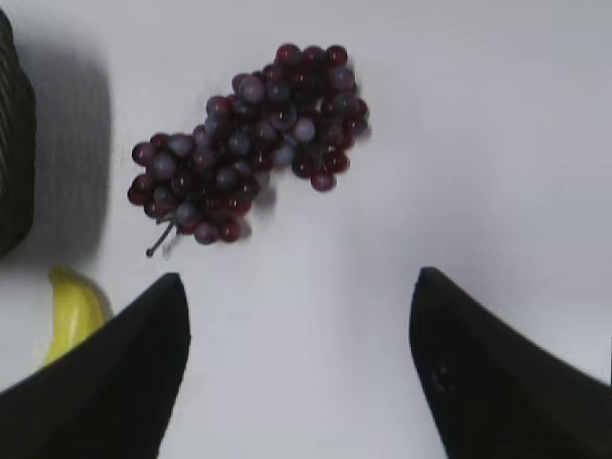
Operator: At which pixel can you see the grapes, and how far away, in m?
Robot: (251, 139), 0.297 meters
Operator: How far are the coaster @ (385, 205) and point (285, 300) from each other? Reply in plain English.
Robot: I don't see a coaster.
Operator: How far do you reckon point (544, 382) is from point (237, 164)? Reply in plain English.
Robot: Point (544, 382) and point (237, 164) sit about 0.250 meters from each other.
